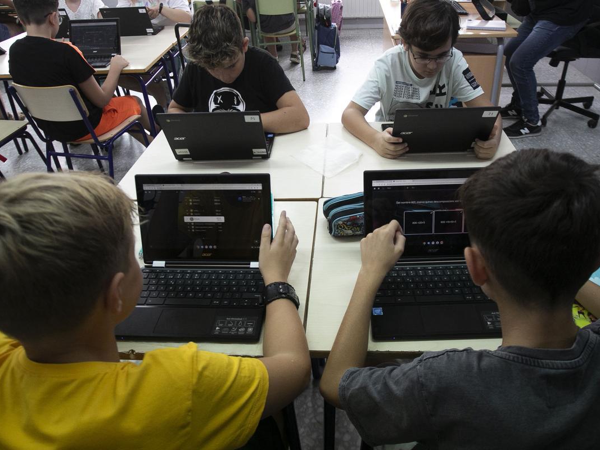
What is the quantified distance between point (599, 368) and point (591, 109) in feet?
12.0

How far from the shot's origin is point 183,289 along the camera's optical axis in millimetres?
1046

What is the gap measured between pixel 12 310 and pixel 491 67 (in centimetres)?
332

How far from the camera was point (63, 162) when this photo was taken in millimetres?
3212

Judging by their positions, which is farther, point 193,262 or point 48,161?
point 48,161

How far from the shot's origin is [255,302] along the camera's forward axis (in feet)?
3.27

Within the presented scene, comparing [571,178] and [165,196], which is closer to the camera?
[571,178]

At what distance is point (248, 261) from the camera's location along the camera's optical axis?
44.2 inches

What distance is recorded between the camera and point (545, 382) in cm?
62

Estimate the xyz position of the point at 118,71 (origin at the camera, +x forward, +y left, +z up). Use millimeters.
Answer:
(2752, 1176, 995)

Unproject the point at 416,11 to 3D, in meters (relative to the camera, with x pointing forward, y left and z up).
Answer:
(1.67, -0.45, 0.82)

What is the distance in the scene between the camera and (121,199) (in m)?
0.69

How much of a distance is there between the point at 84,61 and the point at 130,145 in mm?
1002

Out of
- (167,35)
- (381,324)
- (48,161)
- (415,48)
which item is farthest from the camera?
(167,35)

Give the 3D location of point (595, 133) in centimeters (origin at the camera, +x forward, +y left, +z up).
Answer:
(319, -216, 67)

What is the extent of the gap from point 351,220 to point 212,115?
59 cm

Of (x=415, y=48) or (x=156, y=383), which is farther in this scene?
(x=415, y=48)

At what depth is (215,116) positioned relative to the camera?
4.63 ft

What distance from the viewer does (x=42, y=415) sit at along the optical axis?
0.60m

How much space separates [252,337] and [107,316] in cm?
34

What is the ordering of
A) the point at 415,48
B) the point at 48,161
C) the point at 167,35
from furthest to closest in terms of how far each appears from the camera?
the point at 167,35 > the point at 48,161 > the point at 415,48

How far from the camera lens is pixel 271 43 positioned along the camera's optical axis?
4390 mm

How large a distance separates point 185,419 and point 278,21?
4434 mm
